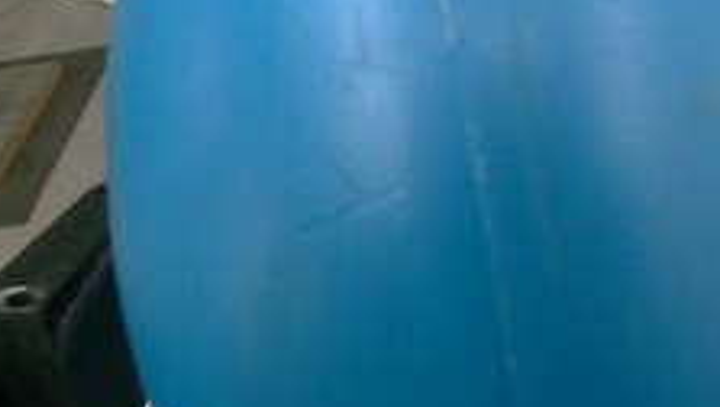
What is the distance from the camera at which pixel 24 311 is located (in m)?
0.07

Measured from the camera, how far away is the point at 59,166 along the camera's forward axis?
4.573ft

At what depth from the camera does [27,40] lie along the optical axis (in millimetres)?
1765

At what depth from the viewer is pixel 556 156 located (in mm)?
37

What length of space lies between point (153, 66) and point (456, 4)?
0.02 metres

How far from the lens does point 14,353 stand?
0.222 ft

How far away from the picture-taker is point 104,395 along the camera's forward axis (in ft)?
0.25

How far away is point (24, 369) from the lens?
0.223 ft

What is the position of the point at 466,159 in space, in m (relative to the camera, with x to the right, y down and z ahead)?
(0.006, -0.002, 0.037)

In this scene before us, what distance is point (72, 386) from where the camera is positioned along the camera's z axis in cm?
7.0

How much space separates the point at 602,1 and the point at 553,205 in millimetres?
11

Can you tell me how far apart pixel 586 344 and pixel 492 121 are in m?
0.01

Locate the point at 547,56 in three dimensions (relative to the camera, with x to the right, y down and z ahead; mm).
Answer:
(10, -8, 36)

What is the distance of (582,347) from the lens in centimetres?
4.0

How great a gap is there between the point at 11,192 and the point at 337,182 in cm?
148.1

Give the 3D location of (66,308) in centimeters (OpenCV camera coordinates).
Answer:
(-2.9, 1.0, 7.1)
